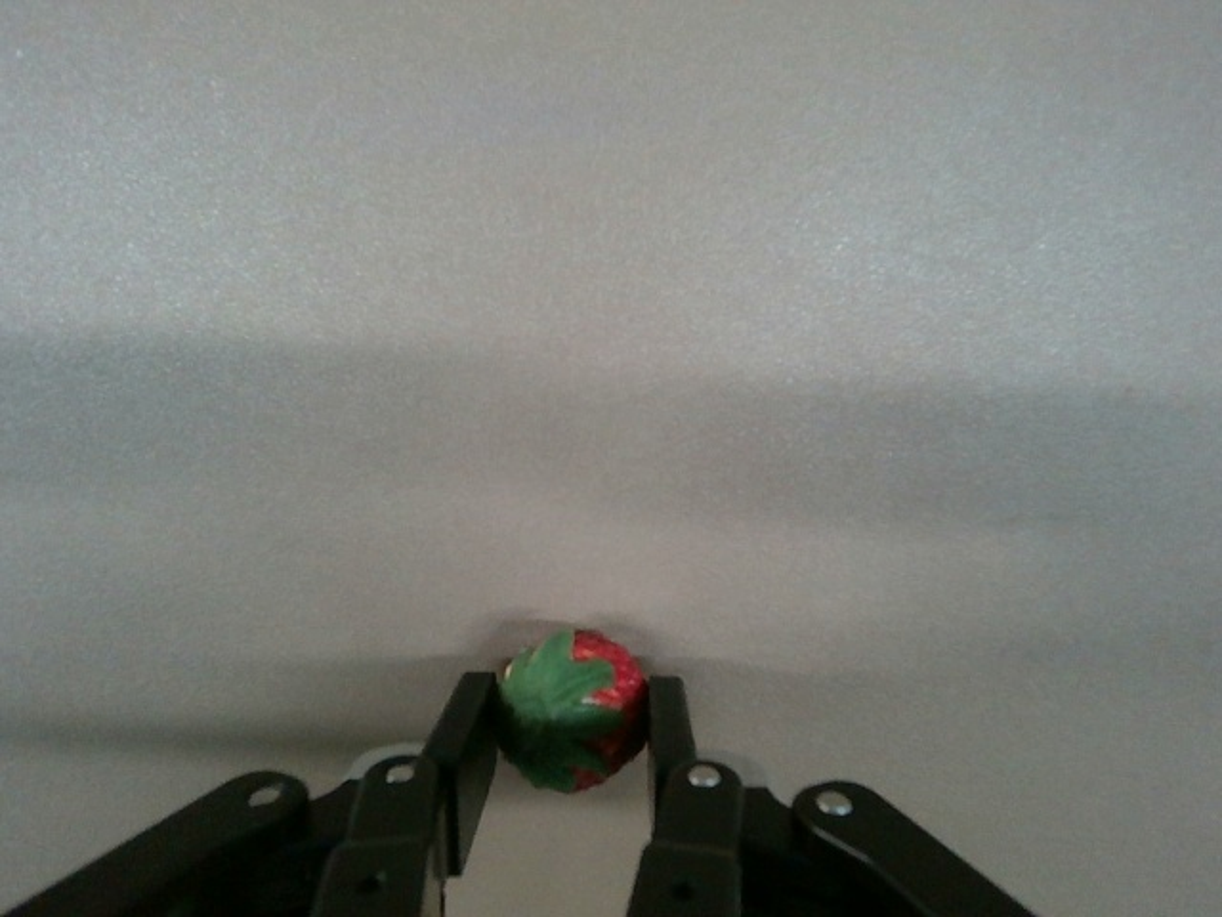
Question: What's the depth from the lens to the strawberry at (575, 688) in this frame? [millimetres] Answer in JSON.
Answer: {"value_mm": 145}

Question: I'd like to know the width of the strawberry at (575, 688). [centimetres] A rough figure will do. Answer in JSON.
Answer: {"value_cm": 3}

